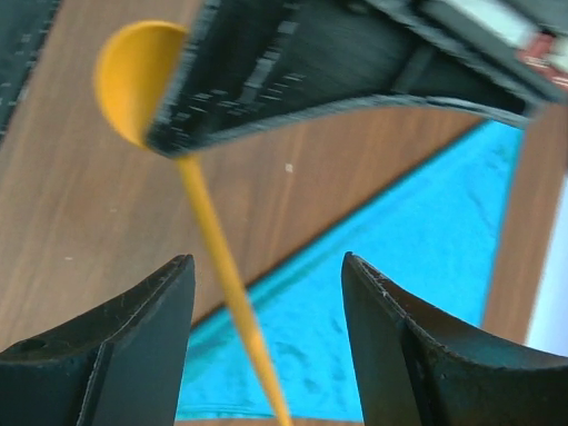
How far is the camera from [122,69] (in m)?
0.142

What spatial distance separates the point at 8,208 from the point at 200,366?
0.201 meters

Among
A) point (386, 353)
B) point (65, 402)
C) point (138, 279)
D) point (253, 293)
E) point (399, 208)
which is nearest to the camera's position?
point (65, 402)

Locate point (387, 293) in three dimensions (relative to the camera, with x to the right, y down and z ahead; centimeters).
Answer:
(2.5, 2.0, 10.9)

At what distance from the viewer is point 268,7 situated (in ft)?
0.419

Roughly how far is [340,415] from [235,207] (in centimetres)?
25.6

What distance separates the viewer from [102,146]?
1.102 ft

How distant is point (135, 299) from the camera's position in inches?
4.02

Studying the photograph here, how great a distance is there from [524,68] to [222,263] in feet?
0.378

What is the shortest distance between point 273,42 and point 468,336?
9.8 cm

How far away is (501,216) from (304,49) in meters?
0.557

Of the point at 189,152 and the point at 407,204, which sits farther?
the point at 407,204

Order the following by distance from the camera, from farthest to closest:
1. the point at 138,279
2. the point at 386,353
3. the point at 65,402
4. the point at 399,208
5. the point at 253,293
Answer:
the point at 399,208
the point at 253,293
the point at 138,279
the point at 386,353
the point at 65,402

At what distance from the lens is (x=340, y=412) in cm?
46.8

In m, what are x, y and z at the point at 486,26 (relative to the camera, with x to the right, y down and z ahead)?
(0.051, -0.047, 0.111)

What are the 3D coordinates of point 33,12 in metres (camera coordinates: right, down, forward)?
(-0.180, -0.144, 0.305)

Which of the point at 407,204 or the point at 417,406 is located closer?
the point at 417,406

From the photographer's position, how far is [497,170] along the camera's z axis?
23.29 inches

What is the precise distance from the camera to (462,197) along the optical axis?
0.558m

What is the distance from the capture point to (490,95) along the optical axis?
12.8 centimetres

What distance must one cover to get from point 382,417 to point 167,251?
293mm

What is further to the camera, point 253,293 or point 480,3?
point 253,293

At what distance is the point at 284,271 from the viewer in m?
0.424
